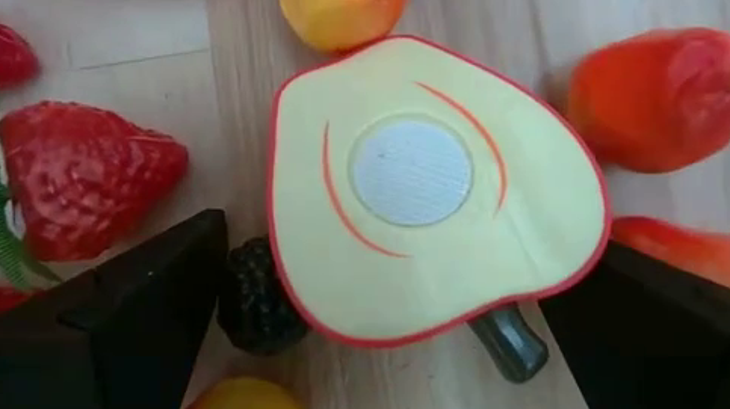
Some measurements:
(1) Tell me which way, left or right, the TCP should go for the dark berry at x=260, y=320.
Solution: left
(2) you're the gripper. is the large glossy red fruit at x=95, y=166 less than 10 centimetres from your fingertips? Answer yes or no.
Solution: yes
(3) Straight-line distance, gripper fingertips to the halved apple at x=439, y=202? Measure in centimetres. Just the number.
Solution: 3.6
